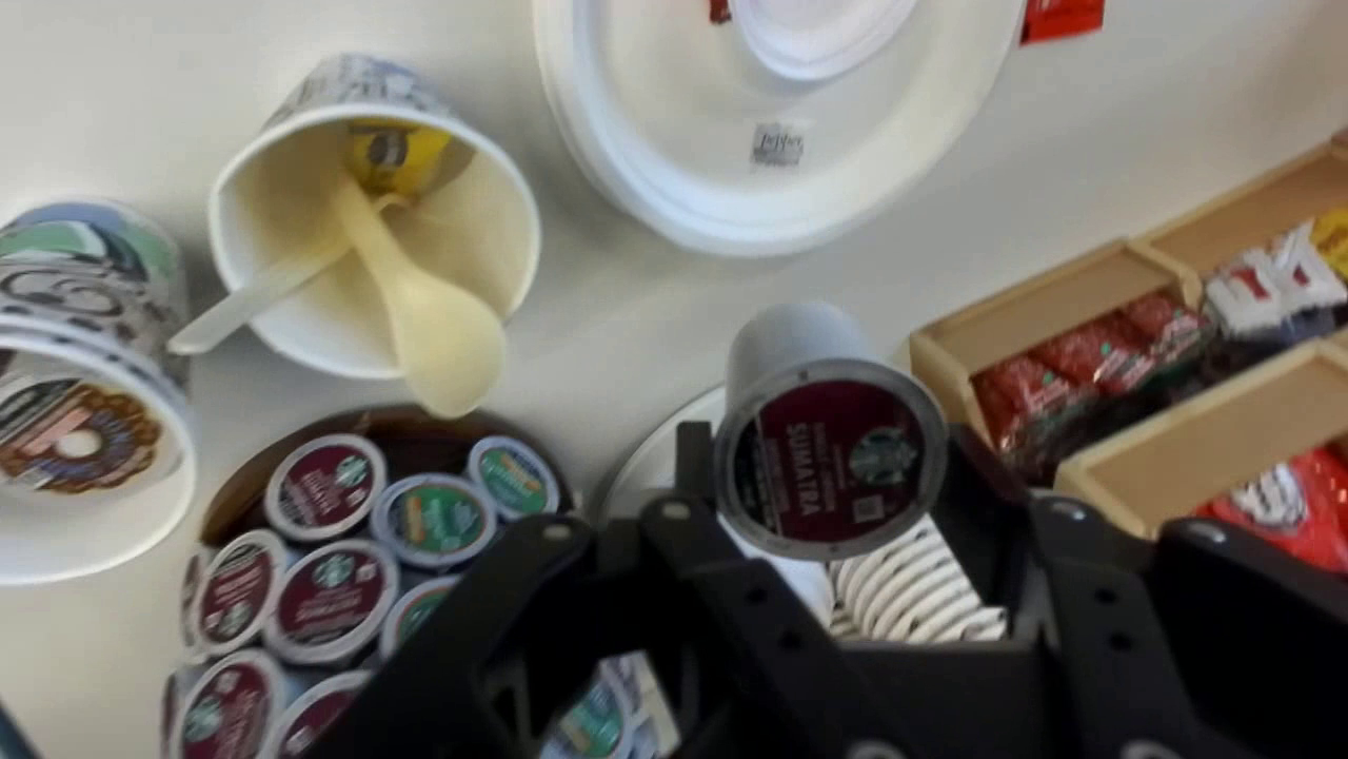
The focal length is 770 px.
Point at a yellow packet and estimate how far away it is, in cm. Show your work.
Pixel: (395, 154)
Edge pixels: (348, 154), (440, 160)
Size in the image = √((440 - 348)² + (160 - 154)²) = 92 px
Actual size ≈ 3.1 cm
Depth = focal length · actual size / size in the image = 770 · 3.1 / 92 = 25.9 cm
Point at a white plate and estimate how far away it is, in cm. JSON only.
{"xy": [751, 159], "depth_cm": 36.4}
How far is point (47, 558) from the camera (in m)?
0.24
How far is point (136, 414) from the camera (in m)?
0.24
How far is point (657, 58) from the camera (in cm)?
32.3
